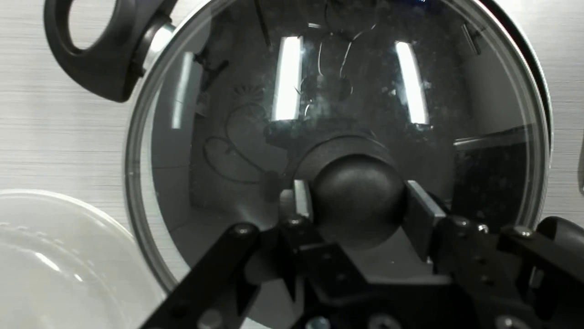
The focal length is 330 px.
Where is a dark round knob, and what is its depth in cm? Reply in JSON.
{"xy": [357, 185], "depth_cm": 14.8}
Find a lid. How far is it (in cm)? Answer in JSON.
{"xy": [294, 85], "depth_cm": 18.7}
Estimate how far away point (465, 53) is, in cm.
19.1
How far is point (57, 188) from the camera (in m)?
0.31
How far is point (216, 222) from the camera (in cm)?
20.1
